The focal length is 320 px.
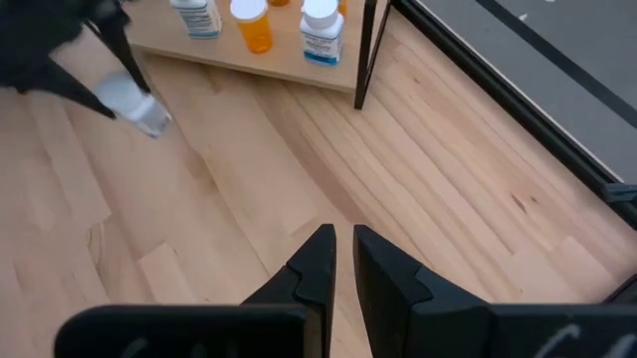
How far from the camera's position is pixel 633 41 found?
4.769 ft

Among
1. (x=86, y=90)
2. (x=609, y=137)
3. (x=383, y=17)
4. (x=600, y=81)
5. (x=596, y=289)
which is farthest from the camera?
(x=600, y=81)

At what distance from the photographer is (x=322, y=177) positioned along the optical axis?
0.433 meters

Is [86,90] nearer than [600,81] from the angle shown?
Yes

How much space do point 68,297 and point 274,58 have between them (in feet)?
1.347

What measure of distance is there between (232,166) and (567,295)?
0.438 m

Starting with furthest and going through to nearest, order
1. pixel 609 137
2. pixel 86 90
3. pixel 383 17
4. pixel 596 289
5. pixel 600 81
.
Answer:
pixel 600 81 > pixel 609 137 > pixel 383 17 > pixel 596 289 > pixel 86 90

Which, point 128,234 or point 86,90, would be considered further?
point 128,234

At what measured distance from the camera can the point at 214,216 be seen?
1.398 feet

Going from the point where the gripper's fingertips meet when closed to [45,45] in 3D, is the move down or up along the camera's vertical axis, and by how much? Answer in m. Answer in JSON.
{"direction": "up", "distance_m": 0.113}

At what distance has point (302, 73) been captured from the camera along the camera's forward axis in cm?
43.9

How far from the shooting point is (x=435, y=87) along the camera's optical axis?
1.534ft

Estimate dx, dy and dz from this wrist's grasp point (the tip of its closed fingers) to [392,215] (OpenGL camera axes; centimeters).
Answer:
(8.7, -2.6, -30.1)

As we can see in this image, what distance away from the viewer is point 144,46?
476mm

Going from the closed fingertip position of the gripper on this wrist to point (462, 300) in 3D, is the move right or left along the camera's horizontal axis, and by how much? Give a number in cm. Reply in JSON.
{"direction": "right", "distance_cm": 1.7}

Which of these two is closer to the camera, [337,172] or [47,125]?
[337,172]

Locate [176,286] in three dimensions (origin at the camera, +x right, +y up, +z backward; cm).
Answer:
(-17.2, -13.2, -39.9)

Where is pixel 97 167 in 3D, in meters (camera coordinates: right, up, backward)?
(-0.315, 0.018, -0.463)

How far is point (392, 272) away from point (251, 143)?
407 millimetres

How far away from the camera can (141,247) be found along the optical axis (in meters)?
0.419

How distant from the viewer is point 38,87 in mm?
271

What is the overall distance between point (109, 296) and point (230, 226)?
0.561ft

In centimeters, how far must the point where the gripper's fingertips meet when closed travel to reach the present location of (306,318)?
7.1

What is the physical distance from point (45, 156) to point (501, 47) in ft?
5.680

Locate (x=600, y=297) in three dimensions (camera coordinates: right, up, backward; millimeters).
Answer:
(322, -133, -362)

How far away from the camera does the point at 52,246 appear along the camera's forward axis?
0.428m

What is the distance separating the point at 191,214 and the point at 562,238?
0.465m
